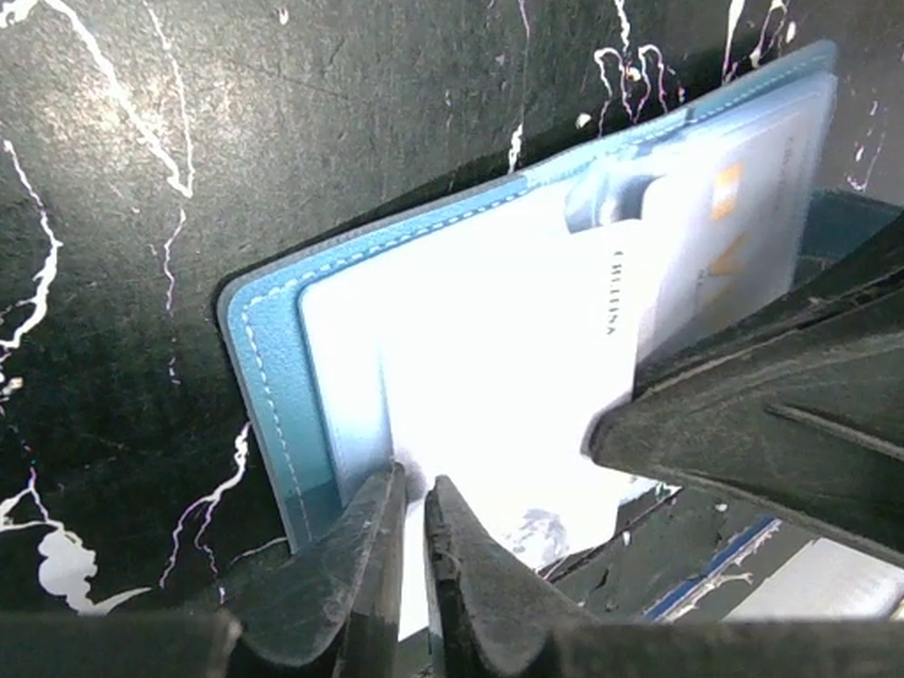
- the soft blue bifold card holder seen at (264, 294) horizontal offset from tool tip (cm; use signs: + is left): 2.1
